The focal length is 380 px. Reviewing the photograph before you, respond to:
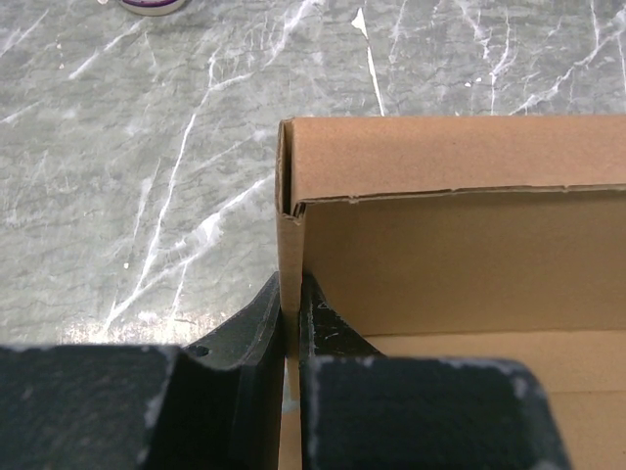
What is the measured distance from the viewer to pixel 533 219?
0.414 ft

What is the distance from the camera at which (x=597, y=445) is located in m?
0.178

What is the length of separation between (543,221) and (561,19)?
282mm

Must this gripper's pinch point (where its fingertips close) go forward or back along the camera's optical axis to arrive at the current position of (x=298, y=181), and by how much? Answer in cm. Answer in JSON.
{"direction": "back", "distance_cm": 7.0}

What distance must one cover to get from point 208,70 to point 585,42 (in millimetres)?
295

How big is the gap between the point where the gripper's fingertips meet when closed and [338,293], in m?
0.020

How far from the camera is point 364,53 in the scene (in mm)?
269

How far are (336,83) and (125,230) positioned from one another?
162 mm

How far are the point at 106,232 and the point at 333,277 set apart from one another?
5.12 inches

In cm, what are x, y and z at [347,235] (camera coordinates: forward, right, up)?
(13.2, 1.2, 0.1)

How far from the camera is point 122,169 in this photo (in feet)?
0.707

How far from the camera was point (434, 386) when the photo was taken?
0.032 m

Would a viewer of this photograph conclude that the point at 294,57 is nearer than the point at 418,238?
No

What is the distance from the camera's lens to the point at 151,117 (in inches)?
9.01

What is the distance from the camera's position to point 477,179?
80mm

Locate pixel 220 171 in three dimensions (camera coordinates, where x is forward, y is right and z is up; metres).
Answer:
(0.223, -0.053, 0.038)

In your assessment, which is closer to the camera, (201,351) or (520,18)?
(201,351)

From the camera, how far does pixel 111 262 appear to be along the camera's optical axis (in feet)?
0.648

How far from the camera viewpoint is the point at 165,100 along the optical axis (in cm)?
23.4

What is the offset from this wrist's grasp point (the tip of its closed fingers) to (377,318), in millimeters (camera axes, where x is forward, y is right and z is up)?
(25, 36, -19)

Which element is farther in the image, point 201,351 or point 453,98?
point 453,98

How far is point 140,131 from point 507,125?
0.203 metres

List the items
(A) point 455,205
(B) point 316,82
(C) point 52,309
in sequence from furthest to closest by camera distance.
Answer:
(B) point 316,82, (C) point 52,309, (A) point 455,205

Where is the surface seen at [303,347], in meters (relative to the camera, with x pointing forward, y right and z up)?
(0.081, -0.002, -0.023)

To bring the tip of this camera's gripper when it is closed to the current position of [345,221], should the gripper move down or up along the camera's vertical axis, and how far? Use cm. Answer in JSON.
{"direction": "up", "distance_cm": 2.3}

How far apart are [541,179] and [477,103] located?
215 mm

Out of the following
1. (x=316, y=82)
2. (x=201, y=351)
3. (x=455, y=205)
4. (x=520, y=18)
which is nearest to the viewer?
(x=201, y=351)
